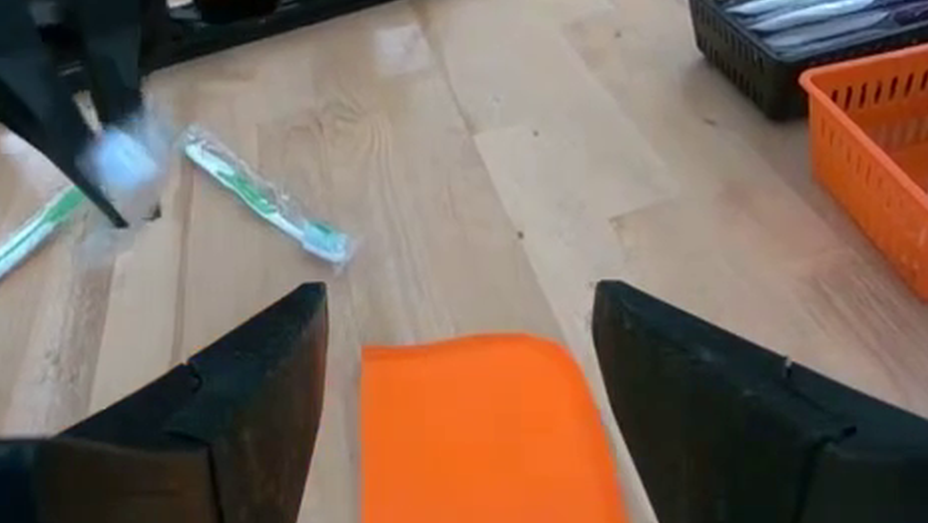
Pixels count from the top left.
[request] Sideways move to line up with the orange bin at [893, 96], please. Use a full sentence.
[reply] To line the gripper up with the orange bin at [893, 96], it needs to move 230 millimeters to the right.
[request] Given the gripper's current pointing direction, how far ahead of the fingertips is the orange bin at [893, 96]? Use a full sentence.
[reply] To be level with the orange bin at [893, 96], the gripper must still advance 212 millimeters.
